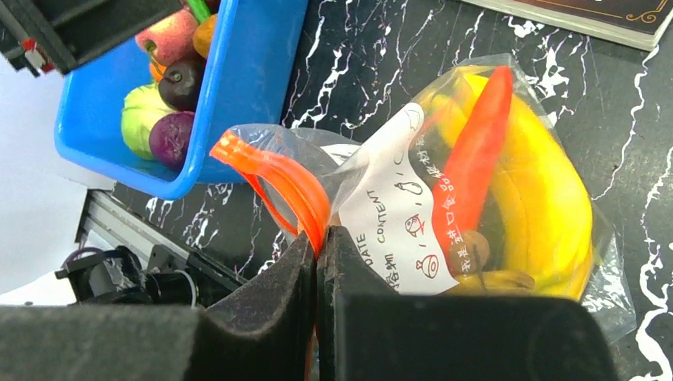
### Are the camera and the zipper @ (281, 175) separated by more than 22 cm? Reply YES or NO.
NO

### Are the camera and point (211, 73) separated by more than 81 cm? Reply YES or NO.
NO

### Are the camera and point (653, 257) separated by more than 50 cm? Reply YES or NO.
NO

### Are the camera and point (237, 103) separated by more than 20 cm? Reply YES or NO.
YES

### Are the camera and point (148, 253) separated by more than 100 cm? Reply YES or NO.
NO

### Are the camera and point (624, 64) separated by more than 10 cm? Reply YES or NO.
YES

